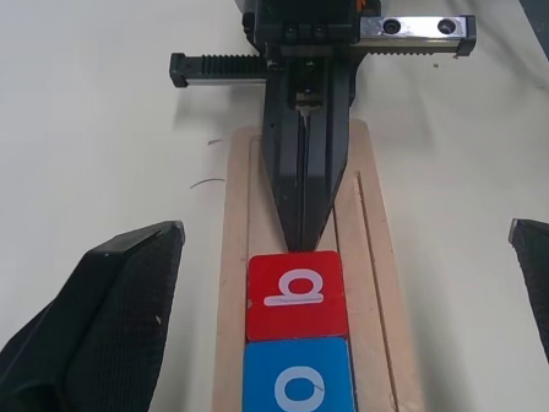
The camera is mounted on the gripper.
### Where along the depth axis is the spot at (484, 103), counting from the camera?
22.5 cm

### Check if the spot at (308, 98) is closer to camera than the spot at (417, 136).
yes

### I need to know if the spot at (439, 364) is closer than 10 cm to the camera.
no

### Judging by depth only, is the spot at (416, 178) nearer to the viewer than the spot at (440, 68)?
yes

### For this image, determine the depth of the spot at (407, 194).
19.3 cm

